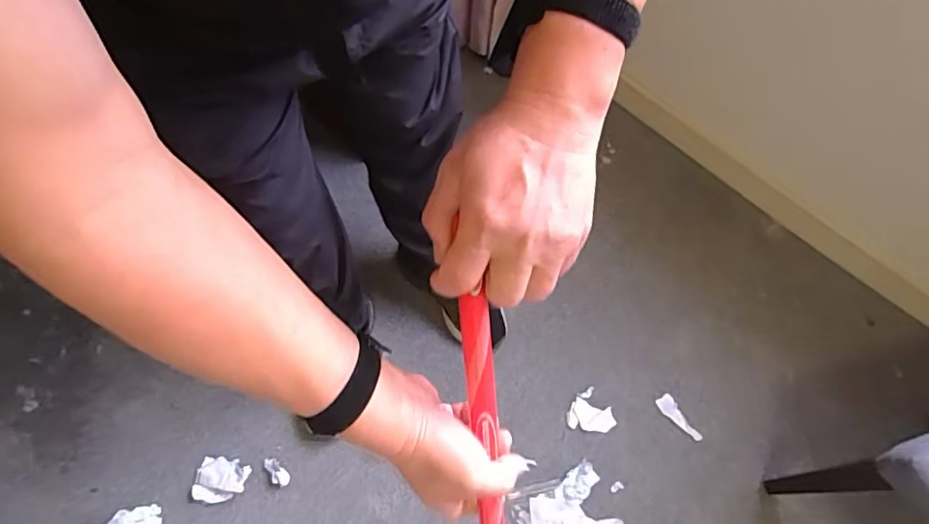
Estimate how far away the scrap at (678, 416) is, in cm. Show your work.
Endpoints: (663, 394), (699, 441)
Actual span ≈ 11.7 cm
Span in the image = √((699 − 663)² + (441 − 394)²) = 59 px
Focal length ≈ 560 px
Depth = focal length × actual span / span in the image = 560 × 11.7 / 59 = 111.1 cm
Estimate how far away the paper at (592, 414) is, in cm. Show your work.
Endpoints: (566, 422), (616, 422)
Actual span ≈ 10.1 cm
Span in the image = 616 − 566 = 50 px
Depth = focal length × actual span / span in the image = 560 × 10.1 / 50 = 113.1 cm
